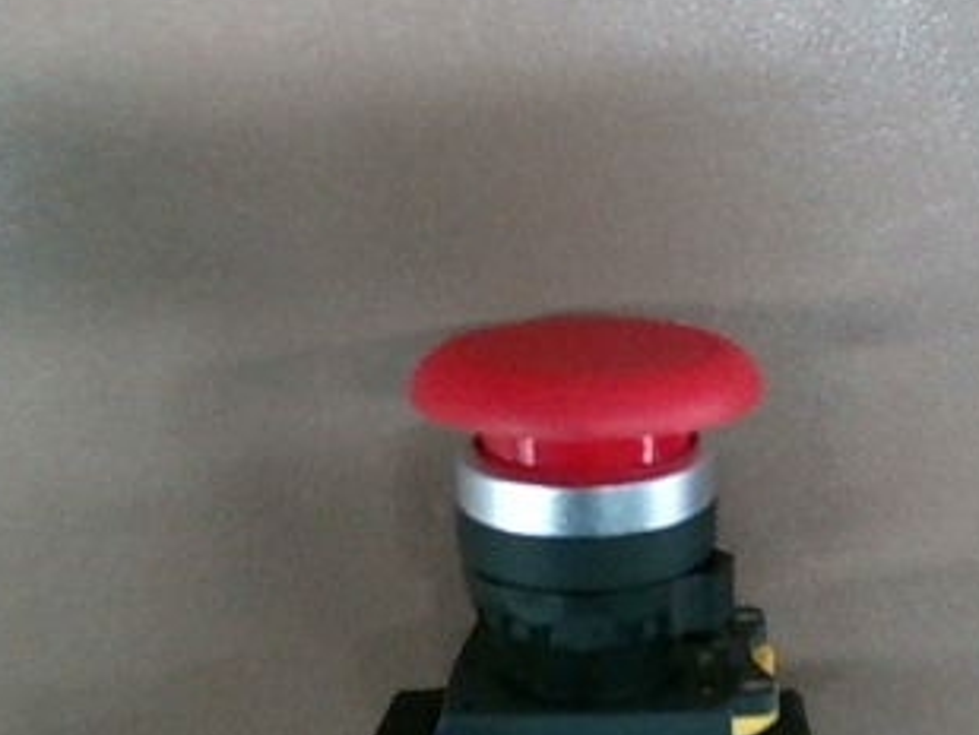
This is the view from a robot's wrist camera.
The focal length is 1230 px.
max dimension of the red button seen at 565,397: 3.7 centimetres
